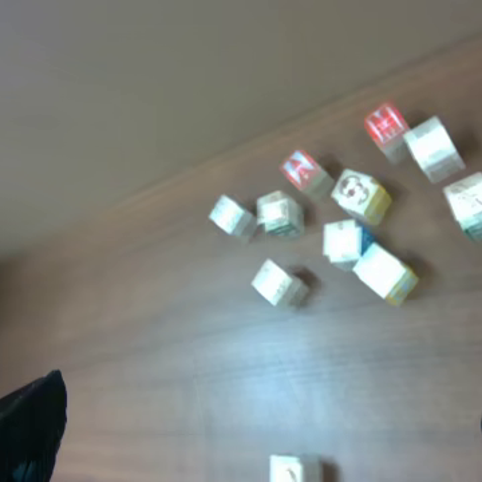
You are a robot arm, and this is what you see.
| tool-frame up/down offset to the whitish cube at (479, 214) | down: 41 mm |
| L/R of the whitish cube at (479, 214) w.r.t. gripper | right |
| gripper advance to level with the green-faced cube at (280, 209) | 329 mm |
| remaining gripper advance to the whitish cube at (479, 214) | 220 mm |
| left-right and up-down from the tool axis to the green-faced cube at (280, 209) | right: 4 mm, down: 78 mm |
